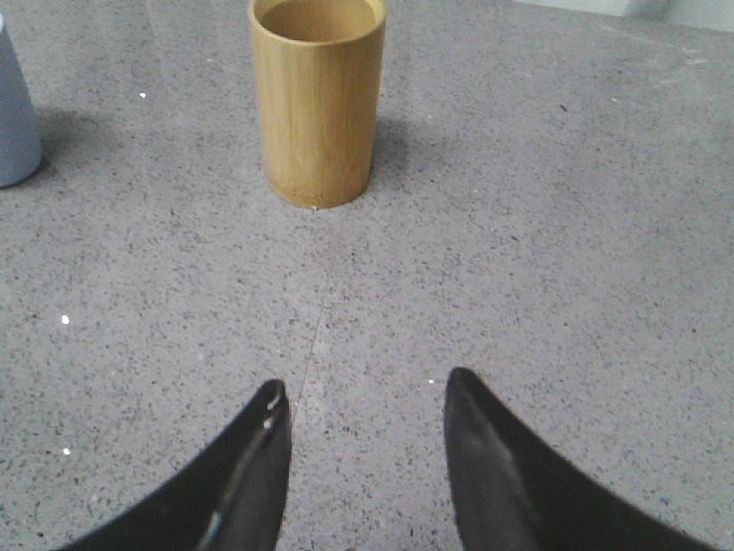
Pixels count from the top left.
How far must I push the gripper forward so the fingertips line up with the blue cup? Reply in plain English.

28.5 cm more.

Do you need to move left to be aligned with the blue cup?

yes

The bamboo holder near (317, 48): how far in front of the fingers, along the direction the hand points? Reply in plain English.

23.0 cm or so.

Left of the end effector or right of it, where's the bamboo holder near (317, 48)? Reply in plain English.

Left, I think.

